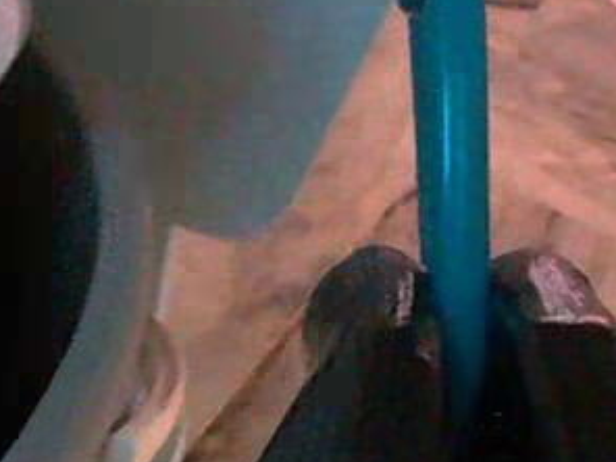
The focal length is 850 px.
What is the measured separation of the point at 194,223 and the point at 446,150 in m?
0.358

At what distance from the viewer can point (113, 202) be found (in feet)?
0.823

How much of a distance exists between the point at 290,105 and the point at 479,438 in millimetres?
313

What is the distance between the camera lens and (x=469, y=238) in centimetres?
8.1

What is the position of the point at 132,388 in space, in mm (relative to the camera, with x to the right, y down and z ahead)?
(-47, 43, 230)

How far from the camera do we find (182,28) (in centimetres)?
36.9

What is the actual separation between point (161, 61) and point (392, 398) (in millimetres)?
334

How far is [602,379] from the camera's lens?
6.8cm

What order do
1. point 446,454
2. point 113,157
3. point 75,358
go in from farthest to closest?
point 113,157 > point 75,358 > point 446,454

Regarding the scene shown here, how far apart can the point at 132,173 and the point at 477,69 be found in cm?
19.4

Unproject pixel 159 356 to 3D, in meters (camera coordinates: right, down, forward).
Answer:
(-0.045, 0.038, 0.255)

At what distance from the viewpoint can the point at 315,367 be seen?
81 millimetres

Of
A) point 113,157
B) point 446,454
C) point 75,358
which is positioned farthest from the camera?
point 113,157

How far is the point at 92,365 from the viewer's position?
0.211 m

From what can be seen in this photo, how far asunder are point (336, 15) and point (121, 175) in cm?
13.7

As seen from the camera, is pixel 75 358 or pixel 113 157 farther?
pixel 113 157

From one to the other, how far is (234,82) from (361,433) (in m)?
0.329

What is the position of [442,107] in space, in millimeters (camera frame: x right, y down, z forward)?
(13, -12, 82)

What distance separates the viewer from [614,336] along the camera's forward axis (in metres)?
0.075

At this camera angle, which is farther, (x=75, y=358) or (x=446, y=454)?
(x=75, y=358)

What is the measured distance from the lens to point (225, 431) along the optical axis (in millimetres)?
881

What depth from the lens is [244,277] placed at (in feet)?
3.282
